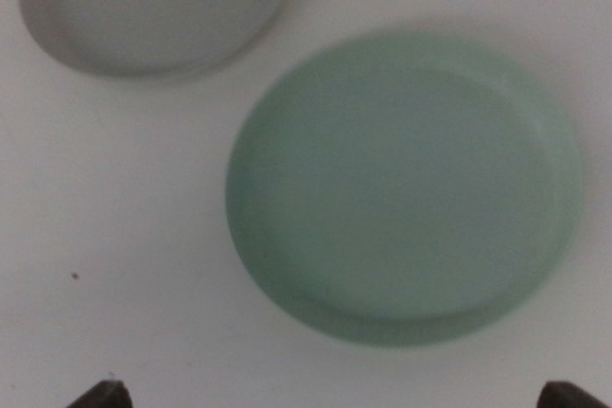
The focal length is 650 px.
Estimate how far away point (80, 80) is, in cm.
42.4
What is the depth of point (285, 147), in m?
0.373
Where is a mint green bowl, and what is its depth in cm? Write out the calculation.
Position in the image: (403, 188)
Edges: (227, 188), (580, 188)
Span in the image = 580 − 227 = 353 px
True span ≈ 18.5 cm
Depth = focal length × true span ÷ span in the image = 650 × 18.5 ÷ 353 = 34.1 cm
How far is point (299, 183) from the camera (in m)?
0.367
